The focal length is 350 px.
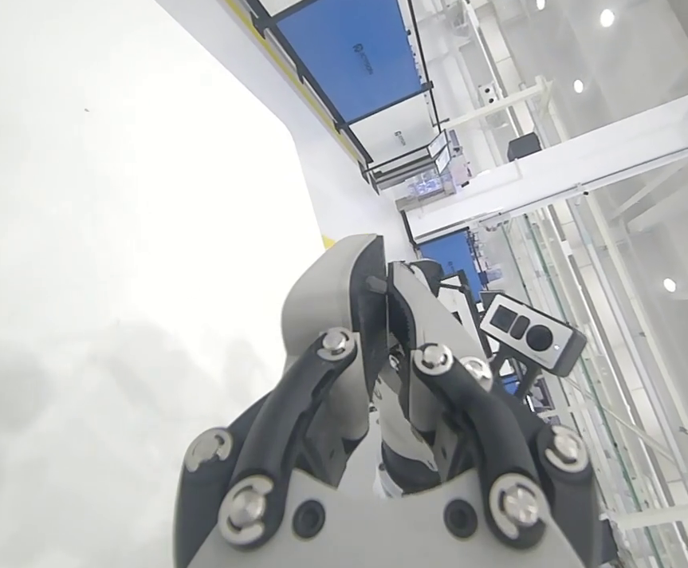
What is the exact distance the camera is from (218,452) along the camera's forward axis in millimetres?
78

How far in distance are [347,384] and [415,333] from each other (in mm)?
23

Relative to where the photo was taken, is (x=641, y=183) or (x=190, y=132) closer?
(x=190, y=132)

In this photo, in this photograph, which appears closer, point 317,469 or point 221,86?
point 317,469

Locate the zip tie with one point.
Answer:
(377, 284)

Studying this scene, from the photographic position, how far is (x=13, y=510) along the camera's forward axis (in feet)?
0.70

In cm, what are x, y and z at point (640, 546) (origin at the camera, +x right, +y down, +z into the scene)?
(340.9, 295.3, 400.8)

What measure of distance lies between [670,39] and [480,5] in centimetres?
241.0

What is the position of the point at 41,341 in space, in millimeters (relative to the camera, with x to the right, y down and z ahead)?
(-179, 31, 241)

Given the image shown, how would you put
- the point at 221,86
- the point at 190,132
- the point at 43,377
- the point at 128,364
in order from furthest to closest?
1. the point at 221,86
2. the point at 190,132
3. the point at 128,364
4. the point at 43,377

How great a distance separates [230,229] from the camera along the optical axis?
17.26 inches

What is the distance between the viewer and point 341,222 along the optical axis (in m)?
2.52

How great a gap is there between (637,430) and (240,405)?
5354 millimetres

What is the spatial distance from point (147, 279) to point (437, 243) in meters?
3.81

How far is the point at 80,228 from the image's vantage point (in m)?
0.28

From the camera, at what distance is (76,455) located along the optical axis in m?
0.24

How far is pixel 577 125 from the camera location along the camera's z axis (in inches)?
141.20

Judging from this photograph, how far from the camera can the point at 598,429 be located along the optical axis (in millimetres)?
4300
